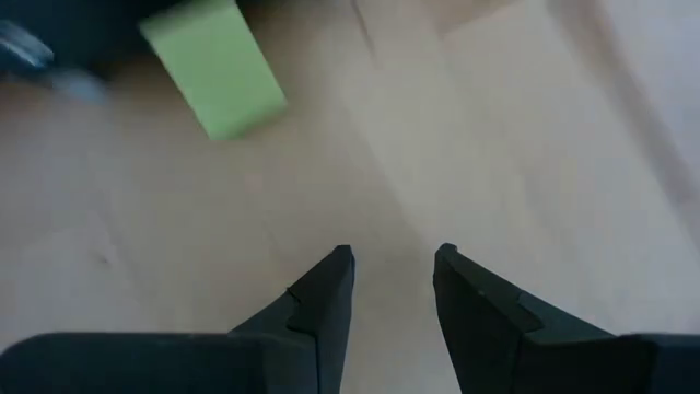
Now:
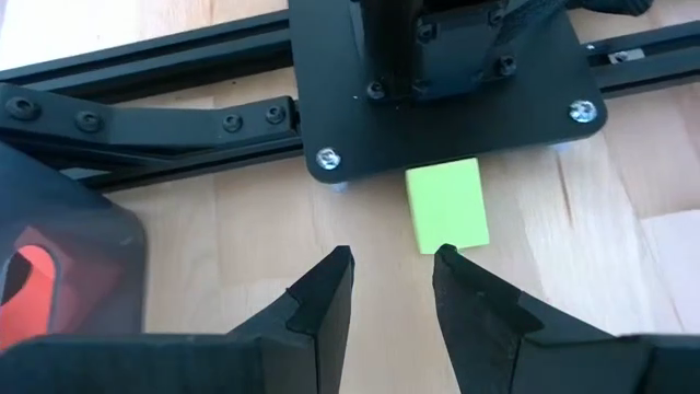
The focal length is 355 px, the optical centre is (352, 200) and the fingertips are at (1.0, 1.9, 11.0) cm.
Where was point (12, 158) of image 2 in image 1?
out of view
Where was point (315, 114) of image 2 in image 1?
out of view
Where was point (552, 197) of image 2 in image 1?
[346, 26]
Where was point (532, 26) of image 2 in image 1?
out of view
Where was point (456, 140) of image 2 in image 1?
out of view
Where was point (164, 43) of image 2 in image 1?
out of view
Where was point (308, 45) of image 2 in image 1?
out of view
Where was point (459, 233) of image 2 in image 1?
[247, 100]
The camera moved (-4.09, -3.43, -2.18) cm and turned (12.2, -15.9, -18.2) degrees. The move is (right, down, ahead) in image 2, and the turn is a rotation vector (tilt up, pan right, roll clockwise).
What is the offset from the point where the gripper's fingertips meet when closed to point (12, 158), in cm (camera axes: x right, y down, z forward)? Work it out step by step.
Match in image 1: out of view, so can't triangulate
Estimated depth ≈ 13.4 cm
Right of the camera ≈ -13.0 cm
Down from the camera ≈ -1.6 cm
From the fingertips = (right, down, depth) - fingertips = (-13.0, -1.6, 13.4) - (1.0, 1.9, 11.0) = (-14.0, -3.5, 2.4) cm
Between the fingers? no
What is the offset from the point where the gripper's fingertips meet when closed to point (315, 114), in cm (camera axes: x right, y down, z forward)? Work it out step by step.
Match in image 1: out of view, so can't triangulate
Estimated depth ≈ 16.0 cm
Right of the camera = (x - centre x) * depth / focal length = (315 - 352) * 16.0 / 355 = -1.7 cm
Down from the camera = (y - centre y) * depth / focal length = (114 - 200) * 16.0 / 355 = -3.9 cm
From the fingertips = (right, down, depth) - fingertips = (-1.7, -3.9, 16.0) - (1.0, 1.9, 11.0) = (-2.7, -5.8, 5.0) cm
Between the fingers? no
